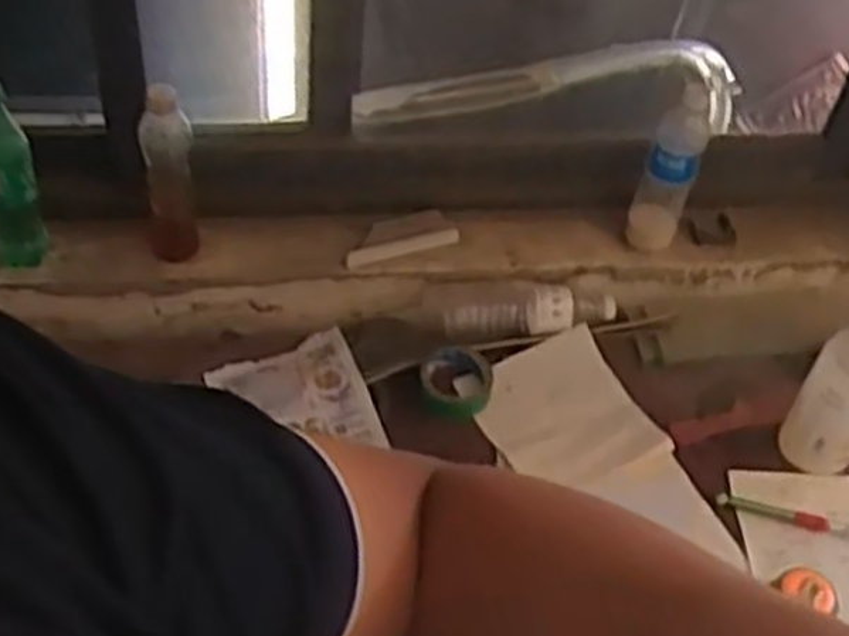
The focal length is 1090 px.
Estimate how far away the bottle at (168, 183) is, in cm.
128.8
